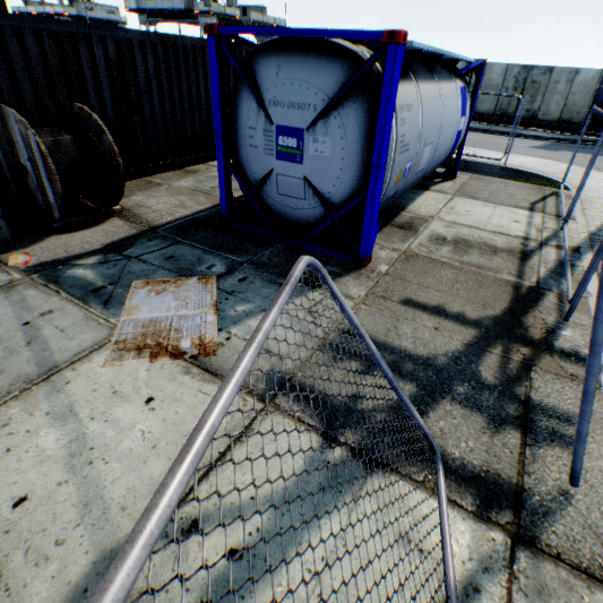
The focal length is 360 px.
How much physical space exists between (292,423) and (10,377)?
8.65 ft

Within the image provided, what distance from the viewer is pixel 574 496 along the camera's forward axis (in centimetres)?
269

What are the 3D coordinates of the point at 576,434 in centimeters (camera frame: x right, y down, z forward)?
(191, 92, 246)

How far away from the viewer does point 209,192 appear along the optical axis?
817 centimetres

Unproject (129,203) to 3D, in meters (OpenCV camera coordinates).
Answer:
(-3.45, -2.01, 7.39)

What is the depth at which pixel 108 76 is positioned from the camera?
24.5ft

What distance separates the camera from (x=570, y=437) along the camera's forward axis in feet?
10.2

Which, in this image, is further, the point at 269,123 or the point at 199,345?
the point at 269,123

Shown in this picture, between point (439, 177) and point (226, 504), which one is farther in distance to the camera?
point (439, 177)

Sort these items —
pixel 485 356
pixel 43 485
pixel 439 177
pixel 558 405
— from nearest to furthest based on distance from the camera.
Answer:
1. pixel 43 485
2. pixel 558 405
3. pixel 485 356
4. pixel 439 177

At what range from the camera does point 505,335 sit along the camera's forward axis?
4268mm

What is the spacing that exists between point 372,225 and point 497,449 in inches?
129

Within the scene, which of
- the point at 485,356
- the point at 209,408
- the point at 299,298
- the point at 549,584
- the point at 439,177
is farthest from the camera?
the point at 439,177

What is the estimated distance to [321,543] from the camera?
241 cm

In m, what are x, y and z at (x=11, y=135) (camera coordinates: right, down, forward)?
(-4.33, -2.51, 5.52)

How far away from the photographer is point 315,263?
2.32 m

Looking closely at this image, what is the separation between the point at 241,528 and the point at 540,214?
8.88 metres

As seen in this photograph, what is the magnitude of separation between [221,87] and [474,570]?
6412 mm

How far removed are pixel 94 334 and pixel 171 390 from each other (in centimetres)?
129

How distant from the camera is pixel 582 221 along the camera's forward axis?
308 inches

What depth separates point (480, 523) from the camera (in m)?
2.53

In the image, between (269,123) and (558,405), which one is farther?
(269,123)

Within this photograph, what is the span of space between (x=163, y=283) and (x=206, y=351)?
5.12 feet
